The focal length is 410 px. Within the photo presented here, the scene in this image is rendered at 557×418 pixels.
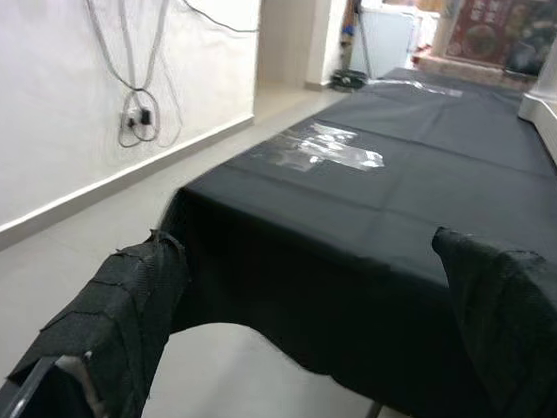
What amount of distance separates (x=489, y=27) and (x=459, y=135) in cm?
91.1

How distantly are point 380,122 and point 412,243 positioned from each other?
292 millimetres

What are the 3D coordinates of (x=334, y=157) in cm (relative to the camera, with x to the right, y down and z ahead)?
(5.7, -5.1, 40.8)

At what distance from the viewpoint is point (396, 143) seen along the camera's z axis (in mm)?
468

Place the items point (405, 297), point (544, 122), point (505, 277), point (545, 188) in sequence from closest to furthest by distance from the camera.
point (505, 277), point (405, 297), point (545, 188), point (544, 122)

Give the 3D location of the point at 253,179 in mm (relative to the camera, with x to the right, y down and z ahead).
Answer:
(-21, -24, 346)

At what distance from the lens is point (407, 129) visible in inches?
20.49

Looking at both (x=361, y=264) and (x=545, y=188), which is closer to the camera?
(x=361, y=264)

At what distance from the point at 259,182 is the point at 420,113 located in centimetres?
36.1

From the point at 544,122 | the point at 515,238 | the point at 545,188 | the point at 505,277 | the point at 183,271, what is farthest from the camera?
the point at 544,122

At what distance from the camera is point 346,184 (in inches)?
14.09

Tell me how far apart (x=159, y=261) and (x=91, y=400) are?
3.1cm

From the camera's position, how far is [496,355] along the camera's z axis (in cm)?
7.7

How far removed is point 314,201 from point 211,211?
81 mm

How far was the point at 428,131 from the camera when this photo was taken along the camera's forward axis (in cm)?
52.4

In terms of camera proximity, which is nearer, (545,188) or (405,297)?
(405,297)

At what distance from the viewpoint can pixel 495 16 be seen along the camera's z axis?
1190 mm

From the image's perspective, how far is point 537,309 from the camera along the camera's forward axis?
0.221ft

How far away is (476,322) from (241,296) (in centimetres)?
24.1

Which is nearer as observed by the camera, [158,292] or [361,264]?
[158,292]

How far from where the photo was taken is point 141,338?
77 mm

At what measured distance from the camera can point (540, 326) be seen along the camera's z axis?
6.6 cm

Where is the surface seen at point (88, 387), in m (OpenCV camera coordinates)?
(-0.028, 0.027, 0.062)
